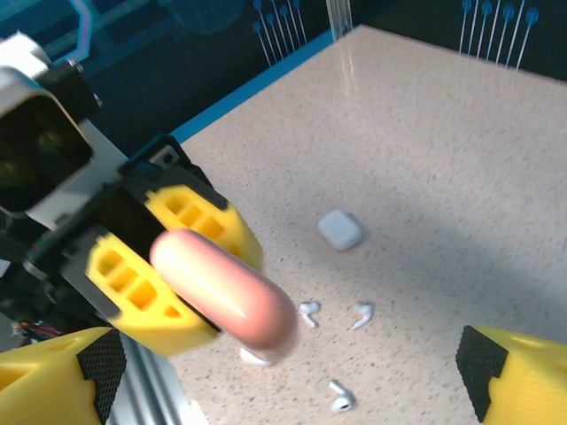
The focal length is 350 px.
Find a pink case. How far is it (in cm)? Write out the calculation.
Position in the image: (221, 288)
Endpoints: (157, 238), (288, 336)
Apparent size = sqrt((288 - 157)^2 + (336 - 238)^2) = 164 px
Real size ≈ 5.6 cm
Distance from the camera = focal length * real size / apparent size = 350 * 5.6 / 164 = 12.0 cm
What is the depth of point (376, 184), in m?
0.513
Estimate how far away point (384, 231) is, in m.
0.461
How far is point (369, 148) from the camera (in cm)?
56.3
